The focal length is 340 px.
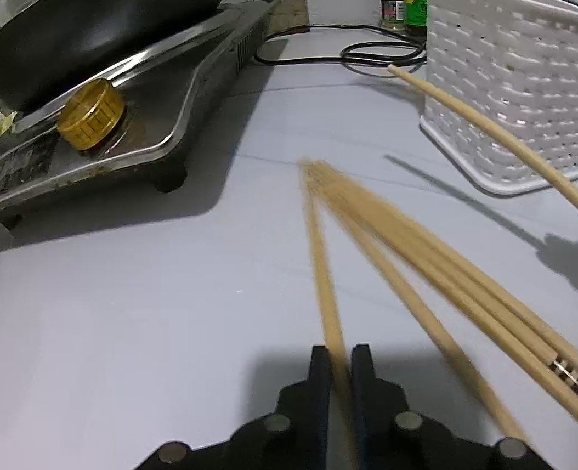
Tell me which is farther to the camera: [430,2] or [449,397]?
[430,2]

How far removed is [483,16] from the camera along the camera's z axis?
0.385 ft

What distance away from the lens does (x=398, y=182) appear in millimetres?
192

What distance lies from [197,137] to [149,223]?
0.09 m

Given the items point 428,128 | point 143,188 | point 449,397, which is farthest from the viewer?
point 143,188

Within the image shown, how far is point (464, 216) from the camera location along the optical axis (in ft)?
0.54

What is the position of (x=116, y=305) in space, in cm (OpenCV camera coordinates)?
(-10.0, 3.7, 17.2)

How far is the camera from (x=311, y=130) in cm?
25.2

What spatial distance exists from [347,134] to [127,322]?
0.19m

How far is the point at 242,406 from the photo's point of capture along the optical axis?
122 millimetres

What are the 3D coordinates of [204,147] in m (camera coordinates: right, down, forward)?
(-0.071, -0.072, 0.267)

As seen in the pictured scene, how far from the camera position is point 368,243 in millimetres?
164

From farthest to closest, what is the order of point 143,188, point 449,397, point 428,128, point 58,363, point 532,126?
point 143,188, point 428,128, point 58,363, point 532,126, point 449,397

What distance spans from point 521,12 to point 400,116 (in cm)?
15.3

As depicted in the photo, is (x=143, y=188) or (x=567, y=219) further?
(x=143, y=188)

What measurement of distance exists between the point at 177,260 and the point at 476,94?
18.8 cm

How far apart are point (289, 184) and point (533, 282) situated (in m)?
0.15

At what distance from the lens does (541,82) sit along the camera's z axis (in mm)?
113

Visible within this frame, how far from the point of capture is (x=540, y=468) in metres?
0.04

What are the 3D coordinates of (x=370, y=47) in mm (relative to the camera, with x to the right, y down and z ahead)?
(100, -255, 394)

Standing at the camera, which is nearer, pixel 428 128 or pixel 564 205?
pixel 564 205

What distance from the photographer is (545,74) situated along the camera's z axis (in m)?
0.11

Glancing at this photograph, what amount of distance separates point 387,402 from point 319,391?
0.066 ft
